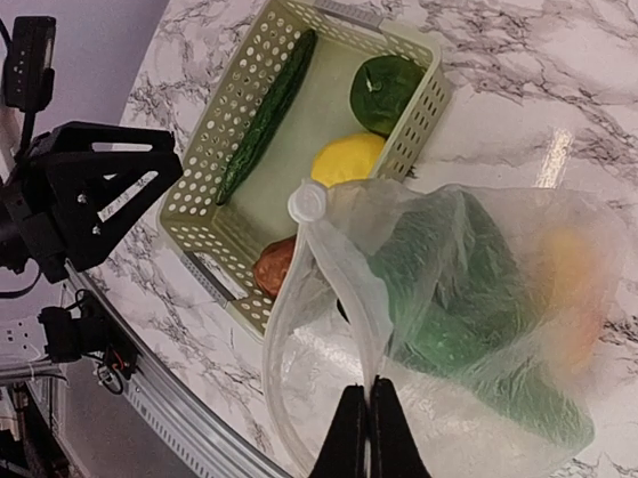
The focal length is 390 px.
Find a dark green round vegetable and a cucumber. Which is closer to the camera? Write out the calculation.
Dark green round vegetable: pixel (386, 81), depth ≈ 32.8 cm
Cucumber: pixel (280, 96), depth ≈ 41.8 cm
Comparison: 32.8 < 41.8
Answer: dark green round vegetable
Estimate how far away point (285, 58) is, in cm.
42.9
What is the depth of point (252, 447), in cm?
42.0
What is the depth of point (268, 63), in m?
0.42
